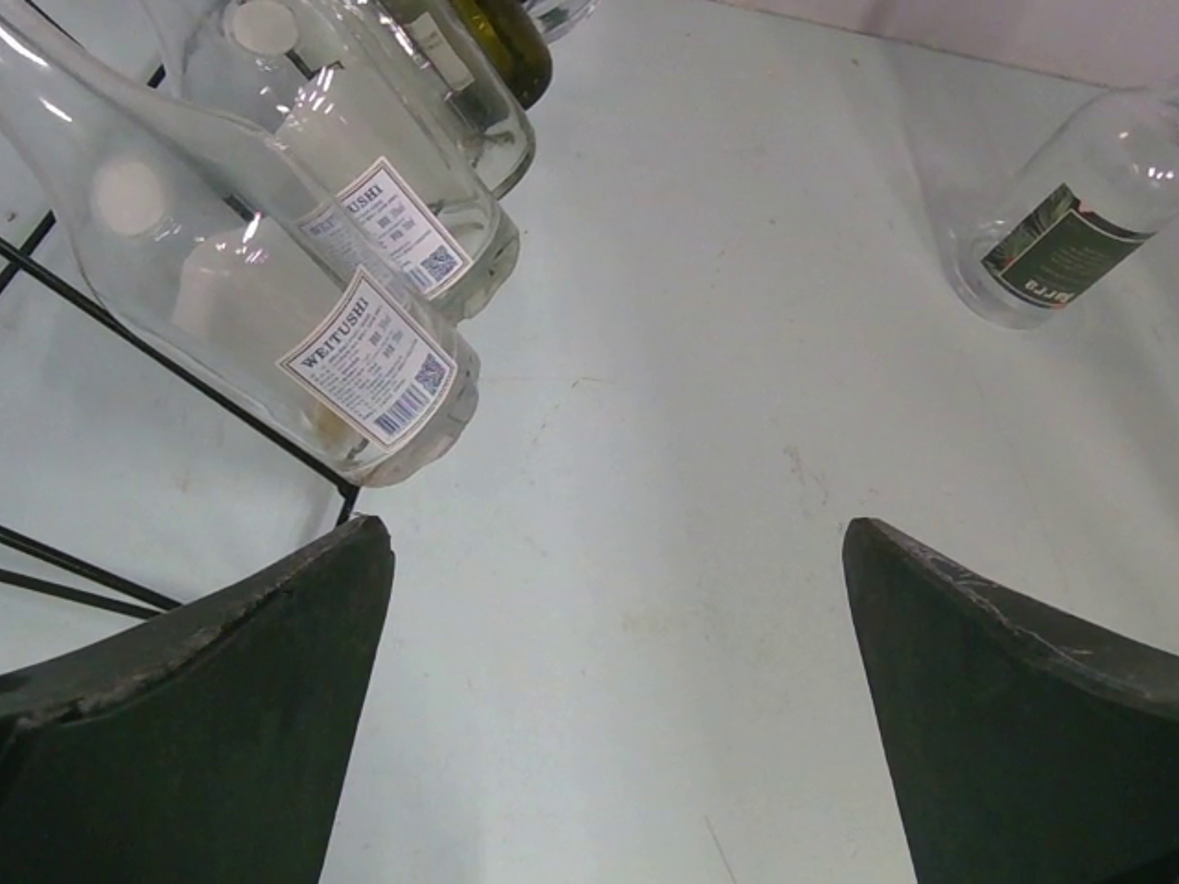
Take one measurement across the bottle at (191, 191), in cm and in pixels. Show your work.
Physical size ~ 8.0 cm
Endpoints: (96, 293), (253, 127)
Apparent size = sqrt((253 - 96)**2 + (293 - 127)**2) = 228 px
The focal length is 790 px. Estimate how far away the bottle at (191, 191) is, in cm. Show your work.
Distance = focal length * physical size / apparent size = 790 * 8.0 / 228 = 27.7 cm
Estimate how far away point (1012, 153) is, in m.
0.697
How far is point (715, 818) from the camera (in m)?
0.368
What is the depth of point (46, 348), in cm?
38.2
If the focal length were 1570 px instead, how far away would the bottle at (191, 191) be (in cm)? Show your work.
Distance = focal length * physical size / apparent size = 1570 * 8.0 / 228 = 55.1 cm
